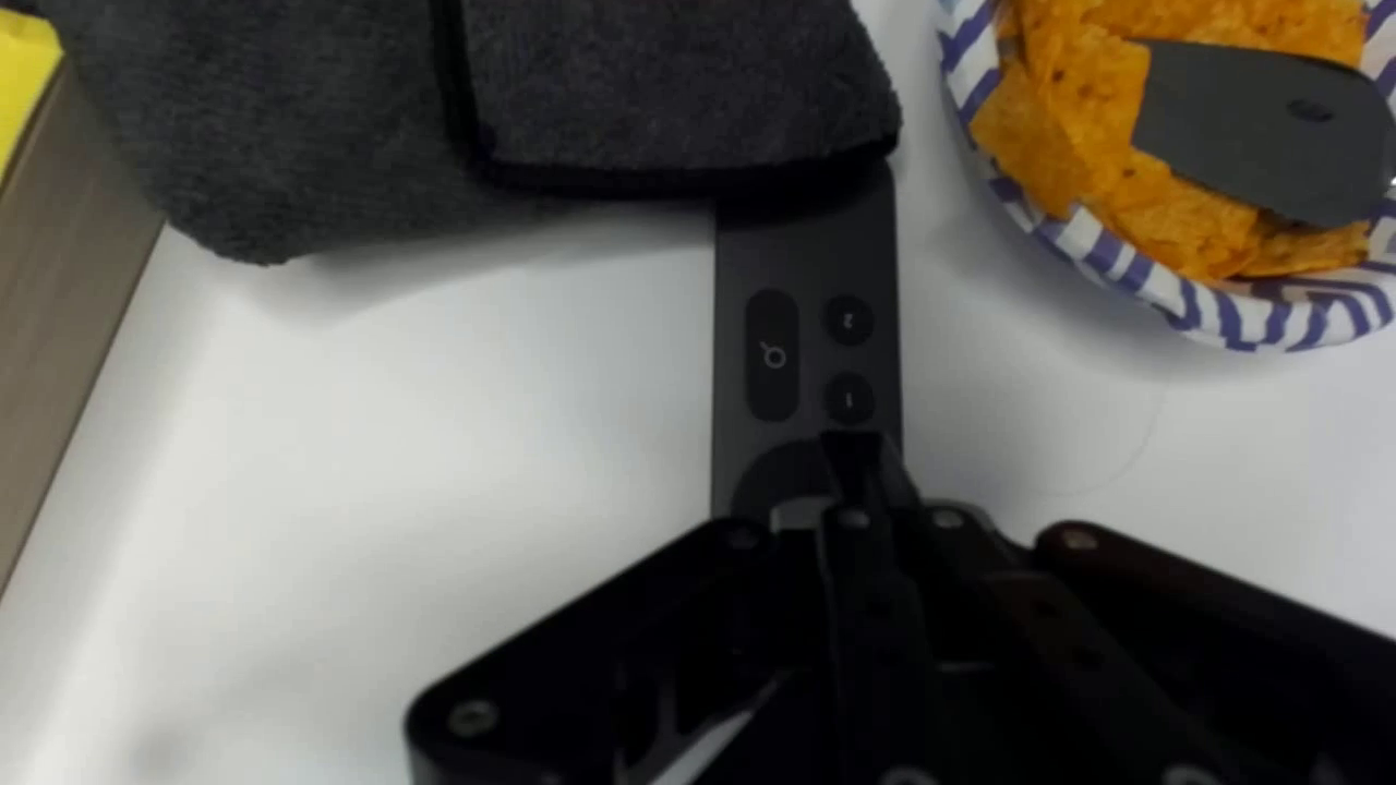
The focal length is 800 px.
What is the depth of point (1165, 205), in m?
0.208
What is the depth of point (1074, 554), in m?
0.116
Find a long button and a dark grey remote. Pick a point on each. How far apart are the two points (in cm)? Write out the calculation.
Long button: pixel (772, 377), depth ≈ 18.9 cm
Dark grey remote: pixel (810, 350), depth ≈ 19.2 cm
Gap in the image plane ≈ 1.2 cm
Depth gap = 19.2 - 18.9 = 0.3 cm
Distance = √(gap in the image plane² + depth gap²) = √(1.2² + 0.3²) = 1.2 cm
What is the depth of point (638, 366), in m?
0.188
